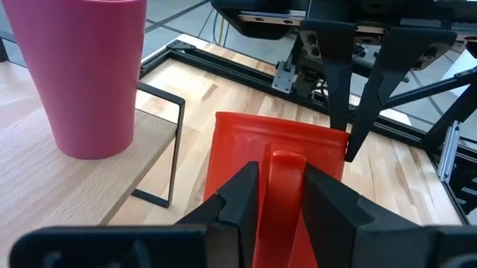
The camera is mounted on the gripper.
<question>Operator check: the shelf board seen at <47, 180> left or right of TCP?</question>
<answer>Left.</answer>
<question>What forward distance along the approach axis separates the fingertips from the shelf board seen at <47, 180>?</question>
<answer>64 mm.</answer>
